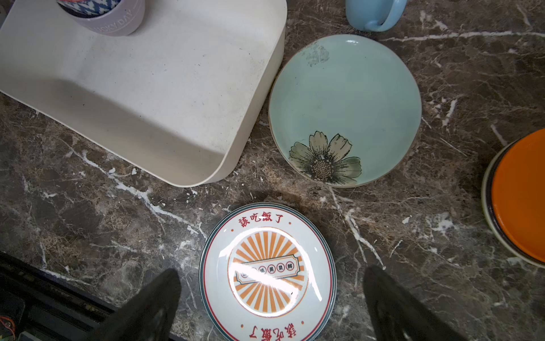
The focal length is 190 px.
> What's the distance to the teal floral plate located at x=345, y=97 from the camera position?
Roughly 27.3 cm from the viewpoint.
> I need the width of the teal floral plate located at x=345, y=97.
I'd estimate 19.8 cm.
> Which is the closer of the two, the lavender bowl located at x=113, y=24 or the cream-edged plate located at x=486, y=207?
The cream-edged plate is nearer.
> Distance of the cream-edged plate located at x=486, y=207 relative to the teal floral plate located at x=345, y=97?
roughly 21.3 cm
